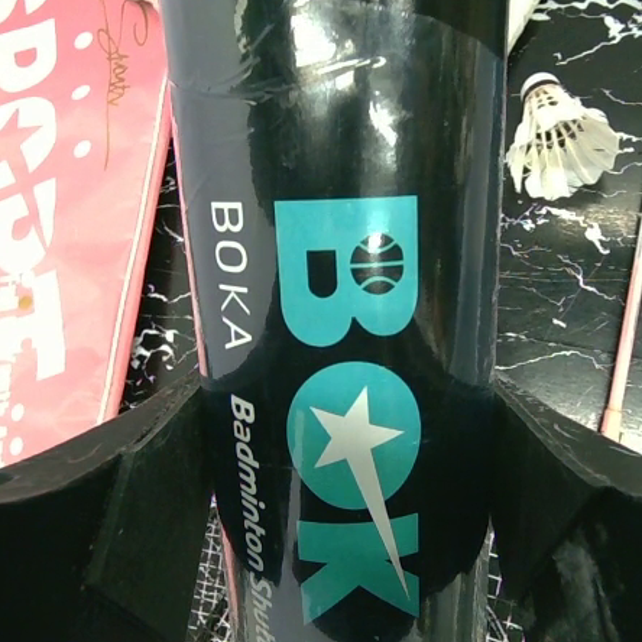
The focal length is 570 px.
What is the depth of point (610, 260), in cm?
34.9
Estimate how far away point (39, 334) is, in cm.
42.5
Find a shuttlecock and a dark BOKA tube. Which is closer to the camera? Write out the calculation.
Shuttlecock: at (566, 145), depth ≈ 37.5 cm
Dark BOKA tube: at (337, 84), depth ≈ 8.3 cm
Compare the depths: 8.3 < 37.5
Closer: dark BOKA tube
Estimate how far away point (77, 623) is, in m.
0.071
